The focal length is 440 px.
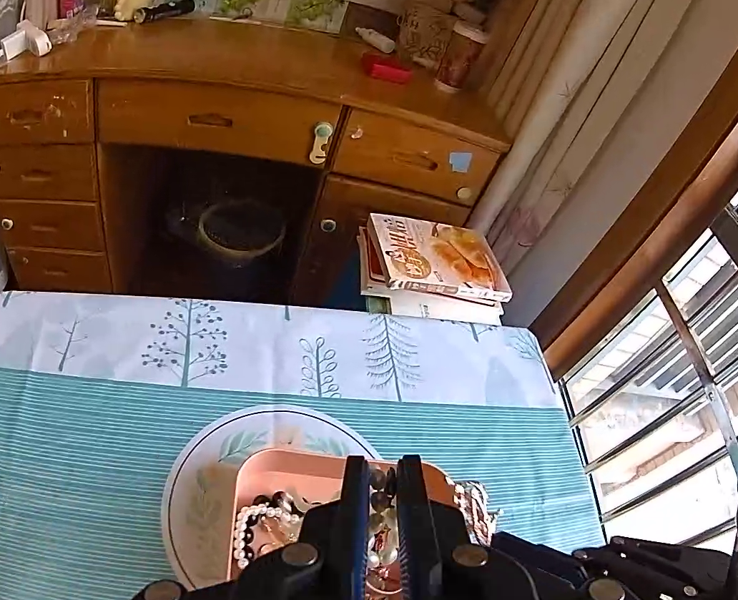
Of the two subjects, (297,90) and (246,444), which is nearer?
(246,444)

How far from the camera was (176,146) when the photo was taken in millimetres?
794

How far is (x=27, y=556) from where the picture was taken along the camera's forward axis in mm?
222

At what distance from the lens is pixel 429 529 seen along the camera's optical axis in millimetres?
83

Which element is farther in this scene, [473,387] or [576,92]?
[576,92]

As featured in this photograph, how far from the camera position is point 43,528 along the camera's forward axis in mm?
243

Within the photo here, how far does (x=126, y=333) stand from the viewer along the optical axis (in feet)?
1.270

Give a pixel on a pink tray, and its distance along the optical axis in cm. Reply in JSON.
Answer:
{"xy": [298, 468], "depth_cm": 33.7}

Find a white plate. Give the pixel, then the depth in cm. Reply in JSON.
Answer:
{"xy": [205, 454], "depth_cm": 33.6}

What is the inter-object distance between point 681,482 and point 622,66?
0.775 metres

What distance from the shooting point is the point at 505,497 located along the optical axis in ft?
1.275

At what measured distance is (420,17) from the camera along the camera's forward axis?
39.08 inches

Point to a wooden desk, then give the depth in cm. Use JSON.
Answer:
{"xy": [234, 118], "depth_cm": 76.9}

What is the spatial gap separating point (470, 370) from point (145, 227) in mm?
1036

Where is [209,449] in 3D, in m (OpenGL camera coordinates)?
(-0.136, -0.124, -0.341)

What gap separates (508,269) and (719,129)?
2.077 ft

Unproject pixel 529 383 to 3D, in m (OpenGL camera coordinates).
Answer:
(0.195, -0.098, -0.501)

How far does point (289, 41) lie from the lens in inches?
36.81

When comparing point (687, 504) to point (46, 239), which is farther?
point (46, 239)

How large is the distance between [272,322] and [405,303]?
1.071 ft
